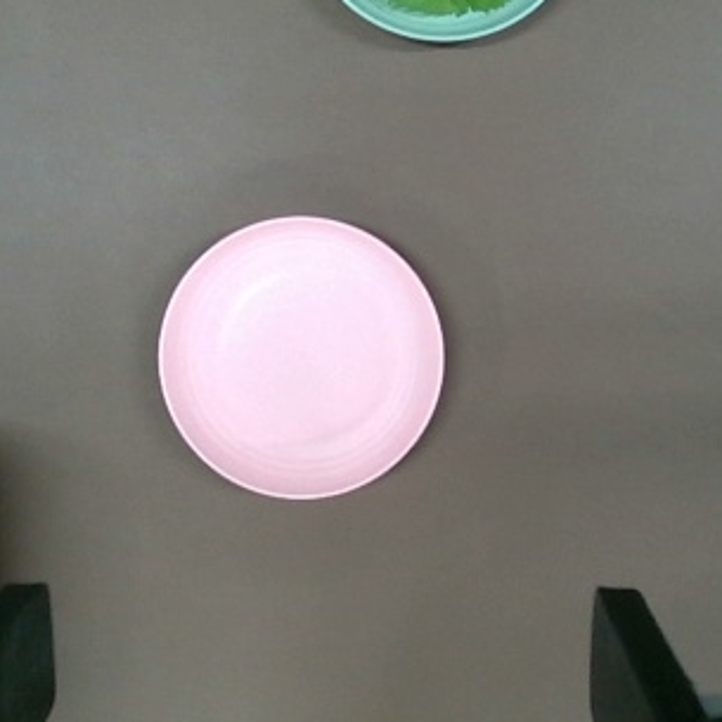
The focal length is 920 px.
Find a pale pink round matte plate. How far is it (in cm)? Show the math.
Position in the image: (301, 332)
Edge pixels: (159, 358), (441, 358)
Apparent size = 441 − 159 = 282 px
Actual size ≈ 19.8 cm
Depth = focal length × actual size / apparent size = 920 × 19.8 / 282 = 64.6 cm
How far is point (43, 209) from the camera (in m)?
0.651
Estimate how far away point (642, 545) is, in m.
0.677
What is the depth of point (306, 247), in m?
0.649
